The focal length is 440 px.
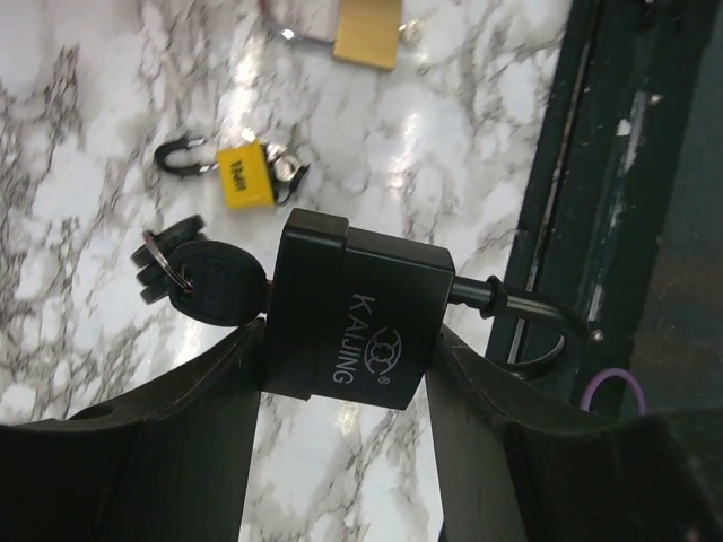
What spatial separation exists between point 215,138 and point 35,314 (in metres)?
0.184

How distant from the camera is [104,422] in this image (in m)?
0.067

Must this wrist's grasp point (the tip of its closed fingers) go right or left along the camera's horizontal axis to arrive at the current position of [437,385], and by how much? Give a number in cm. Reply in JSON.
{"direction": "right", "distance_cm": 2.6}

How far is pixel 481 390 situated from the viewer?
0.087 metres

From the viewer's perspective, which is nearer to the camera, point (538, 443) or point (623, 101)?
point (538, 443)

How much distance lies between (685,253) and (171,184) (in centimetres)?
49.8

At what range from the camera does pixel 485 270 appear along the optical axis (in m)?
0.402

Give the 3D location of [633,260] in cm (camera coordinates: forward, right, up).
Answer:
(44.0, 27.0, 1.6)

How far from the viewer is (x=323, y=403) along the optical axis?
1.226 ft

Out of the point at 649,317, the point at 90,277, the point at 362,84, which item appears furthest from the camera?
the point at 649,317

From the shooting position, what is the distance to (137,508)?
6.6 cm

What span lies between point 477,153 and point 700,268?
0.283 m

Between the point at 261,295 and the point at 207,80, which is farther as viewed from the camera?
the point at 207,80

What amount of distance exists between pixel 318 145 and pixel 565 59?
252mm

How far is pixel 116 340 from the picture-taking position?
332 mm

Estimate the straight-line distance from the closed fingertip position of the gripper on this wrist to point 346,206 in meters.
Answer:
0.232

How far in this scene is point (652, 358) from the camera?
0.455m

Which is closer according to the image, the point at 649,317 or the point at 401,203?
the point at 401,203

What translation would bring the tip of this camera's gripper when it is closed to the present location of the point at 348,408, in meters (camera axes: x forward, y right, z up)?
(0.230, -0.007, -0.094)

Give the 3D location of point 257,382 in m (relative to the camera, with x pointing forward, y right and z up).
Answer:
(0.133, -0.032, -0.032)

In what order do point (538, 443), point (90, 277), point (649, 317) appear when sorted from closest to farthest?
point (538, 443) < point (90, 277) < point (649, 317)

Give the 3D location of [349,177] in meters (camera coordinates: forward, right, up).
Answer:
(0.367, -0.012, 0.082)

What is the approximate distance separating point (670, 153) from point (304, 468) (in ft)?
1.530

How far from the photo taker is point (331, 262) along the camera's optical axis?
0.375 ft

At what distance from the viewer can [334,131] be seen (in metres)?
0.361

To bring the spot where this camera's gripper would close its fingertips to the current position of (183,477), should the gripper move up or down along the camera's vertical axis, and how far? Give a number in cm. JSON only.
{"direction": "down", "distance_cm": 1.8}
